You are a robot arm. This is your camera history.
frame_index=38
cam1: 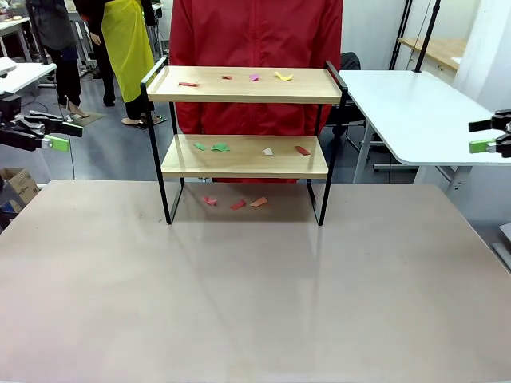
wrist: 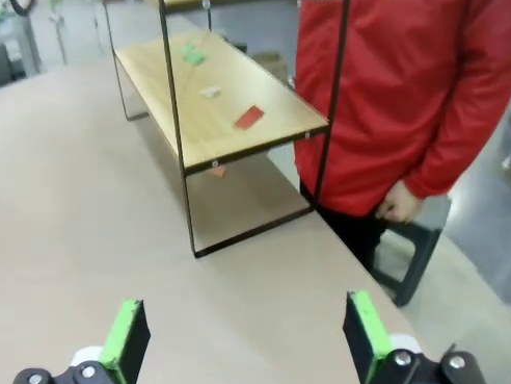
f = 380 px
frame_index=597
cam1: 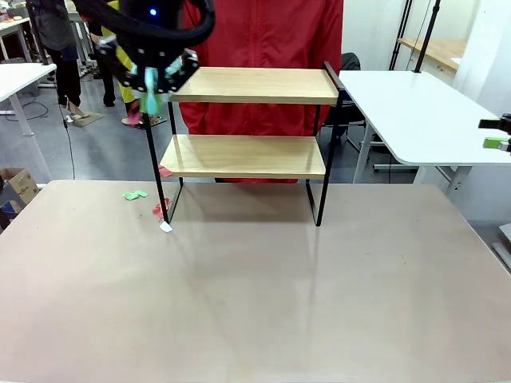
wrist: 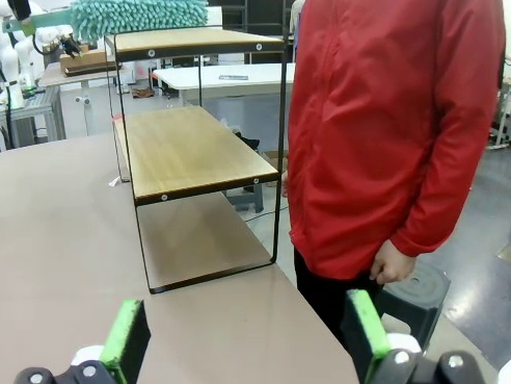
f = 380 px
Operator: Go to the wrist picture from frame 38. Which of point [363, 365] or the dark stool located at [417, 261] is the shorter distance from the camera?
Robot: point [363, 365]
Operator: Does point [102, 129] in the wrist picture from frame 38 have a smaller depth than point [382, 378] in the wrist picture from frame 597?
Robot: no
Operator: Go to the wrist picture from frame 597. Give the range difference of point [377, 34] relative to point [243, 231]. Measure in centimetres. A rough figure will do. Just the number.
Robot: -19
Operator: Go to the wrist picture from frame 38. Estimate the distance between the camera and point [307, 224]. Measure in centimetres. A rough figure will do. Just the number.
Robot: 57
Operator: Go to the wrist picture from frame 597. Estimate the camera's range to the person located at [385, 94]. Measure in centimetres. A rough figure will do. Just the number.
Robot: 51
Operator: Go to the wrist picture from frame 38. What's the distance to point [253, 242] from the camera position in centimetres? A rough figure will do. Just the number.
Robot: 54
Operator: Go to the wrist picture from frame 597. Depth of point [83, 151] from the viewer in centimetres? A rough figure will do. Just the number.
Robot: 101
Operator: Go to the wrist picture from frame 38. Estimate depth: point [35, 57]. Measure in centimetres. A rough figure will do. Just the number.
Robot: 205
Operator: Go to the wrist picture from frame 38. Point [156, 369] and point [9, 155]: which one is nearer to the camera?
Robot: point [156, 369]
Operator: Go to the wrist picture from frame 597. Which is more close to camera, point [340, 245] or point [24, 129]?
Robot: point [340, 245]
